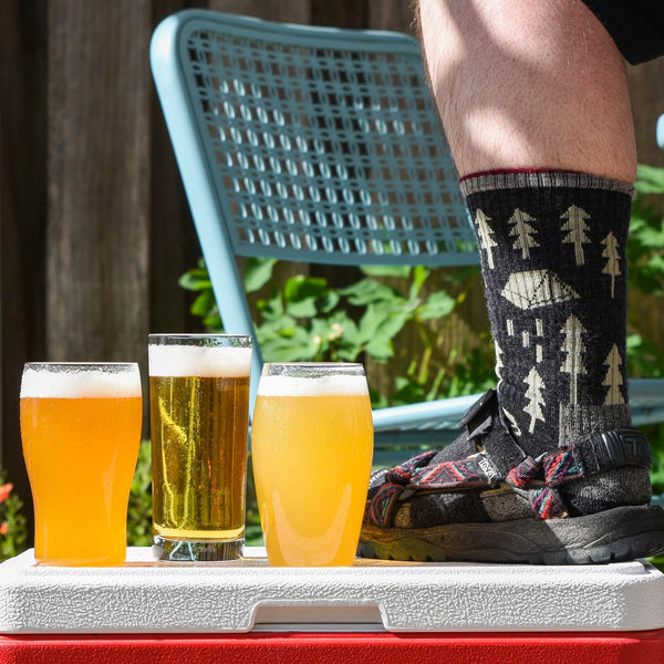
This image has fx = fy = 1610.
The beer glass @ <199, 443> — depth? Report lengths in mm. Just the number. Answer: 1143
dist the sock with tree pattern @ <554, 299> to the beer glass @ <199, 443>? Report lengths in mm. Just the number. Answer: 288
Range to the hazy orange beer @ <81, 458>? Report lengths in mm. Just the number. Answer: 1132
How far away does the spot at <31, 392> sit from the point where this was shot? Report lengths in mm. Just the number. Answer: 1141
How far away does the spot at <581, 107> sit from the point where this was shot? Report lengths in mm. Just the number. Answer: 1211
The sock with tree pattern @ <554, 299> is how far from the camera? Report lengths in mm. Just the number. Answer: 1208
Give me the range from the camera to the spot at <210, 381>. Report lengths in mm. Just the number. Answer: 1142
